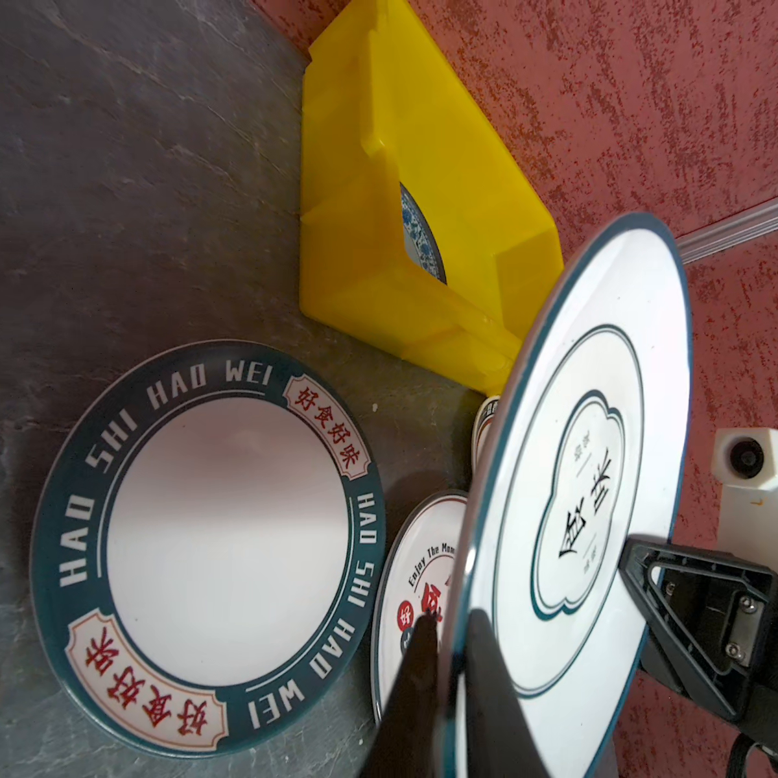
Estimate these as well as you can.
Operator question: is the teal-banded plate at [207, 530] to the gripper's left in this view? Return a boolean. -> true
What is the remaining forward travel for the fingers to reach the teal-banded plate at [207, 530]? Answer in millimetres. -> About 98 millimetres along the axis.
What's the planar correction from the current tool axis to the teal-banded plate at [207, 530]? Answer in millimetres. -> To center the teal-banded plate at [207, 530] on the tool axis, the gripper moves 119 millimetres left and 67 millimetres down.
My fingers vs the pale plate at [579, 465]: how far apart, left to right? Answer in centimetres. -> 4.2 centimetres right to line up with the pale plate at [579, 465].
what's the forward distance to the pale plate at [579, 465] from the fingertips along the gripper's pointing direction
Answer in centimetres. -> Close to 5.5 centimetres.
